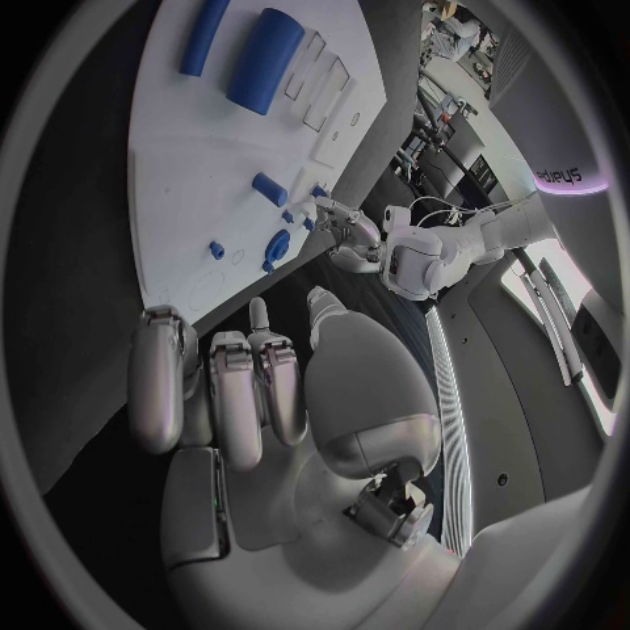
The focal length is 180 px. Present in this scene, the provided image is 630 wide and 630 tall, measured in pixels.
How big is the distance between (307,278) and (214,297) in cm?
83.5

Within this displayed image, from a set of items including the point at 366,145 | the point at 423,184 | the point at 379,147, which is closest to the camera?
the point at 366,145

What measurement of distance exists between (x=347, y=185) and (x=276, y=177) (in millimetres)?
333

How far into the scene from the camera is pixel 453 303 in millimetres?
2195

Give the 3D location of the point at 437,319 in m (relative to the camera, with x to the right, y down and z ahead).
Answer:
(2.005, 0.068, 2.347)

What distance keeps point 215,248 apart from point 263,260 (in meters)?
0.170

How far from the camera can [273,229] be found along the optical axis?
0.924ft

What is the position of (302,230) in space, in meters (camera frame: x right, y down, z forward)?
(-0.017, -0.156, 0.392)

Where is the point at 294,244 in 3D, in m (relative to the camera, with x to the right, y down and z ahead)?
(-0.037, -0.135, 0.416)

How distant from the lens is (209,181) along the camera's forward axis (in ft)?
0.375

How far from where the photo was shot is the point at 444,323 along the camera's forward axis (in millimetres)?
2188

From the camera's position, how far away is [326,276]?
121.9 centimetres

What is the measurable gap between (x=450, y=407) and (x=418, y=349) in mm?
667

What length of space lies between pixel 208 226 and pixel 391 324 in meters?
1.743

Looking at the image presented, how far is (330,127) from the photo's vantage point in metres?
0.193

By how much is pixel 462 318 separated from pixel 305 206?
103.67 inches

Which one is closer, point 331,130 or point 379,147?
point 331,130

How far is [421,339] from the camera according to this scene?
6.961ft

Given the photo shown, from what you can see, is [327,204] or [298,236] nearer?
[327,204]

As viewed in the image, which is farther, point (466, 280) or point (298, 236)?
point (466, 280)

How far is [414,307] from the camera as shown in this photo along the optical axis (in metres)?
2.500

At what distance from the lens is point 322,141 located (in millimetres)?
205

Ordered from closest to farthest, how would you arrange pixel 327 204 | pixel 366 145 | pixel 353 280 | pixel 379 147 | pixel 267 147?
1. pixel 267 147
2. pixel 327 204
3. pixel 366 145
4. pixel 379 147
5. pixel 353 280
